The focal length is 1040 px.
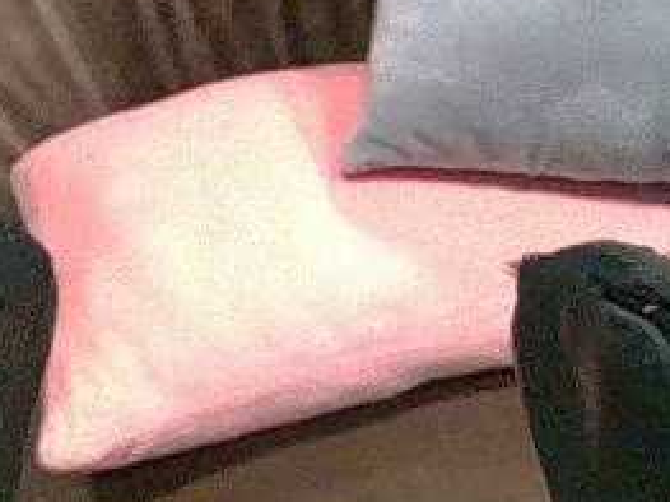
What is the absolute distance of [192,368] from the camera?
0.521 meters

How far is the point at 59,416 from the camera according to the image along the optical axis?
50.7 centimetres

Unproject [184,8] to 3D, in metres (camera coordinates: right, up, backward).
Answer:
(-0.111, 0.178, -0.755)

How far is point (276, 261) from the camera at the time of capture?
54.7cm

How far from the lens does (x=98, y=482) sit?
58.9 centimetres

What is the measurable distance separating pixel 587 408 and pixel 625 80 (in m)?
0.480

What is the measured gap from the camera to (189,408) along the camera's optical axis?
52.1 cm

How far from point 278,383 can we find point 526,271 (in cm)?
43.4

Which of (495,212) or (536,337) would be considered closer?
(536,337)

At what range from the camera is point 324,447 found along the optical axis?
22.93 inches

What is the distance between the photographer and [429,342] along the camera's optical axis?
0.555m

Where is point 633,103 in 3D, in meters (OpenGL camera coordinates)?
(0.146, 0.074, -0.542)

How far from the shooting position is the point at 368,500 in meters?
0.559

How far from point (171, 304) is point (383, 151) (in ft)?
0.452

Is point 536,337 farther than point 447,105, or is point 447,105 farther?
point 447,105

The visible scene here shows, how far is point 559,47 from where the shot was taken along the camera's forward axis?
1.763ft

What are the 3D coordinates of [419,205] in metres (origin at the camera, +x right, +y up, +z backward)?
(0.043, 0.025, -0.572)

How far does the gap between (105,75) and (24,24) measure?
0.238 ft

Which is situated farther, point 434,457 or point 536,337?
point 434,457

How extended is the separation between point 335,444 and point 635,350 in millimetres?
510

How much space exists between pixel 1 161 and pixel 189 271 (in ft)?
0.740
